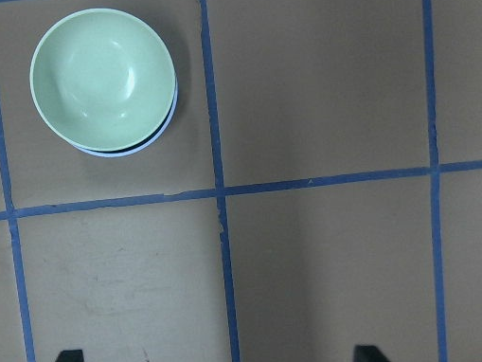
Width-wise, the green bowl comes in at 14 cm.
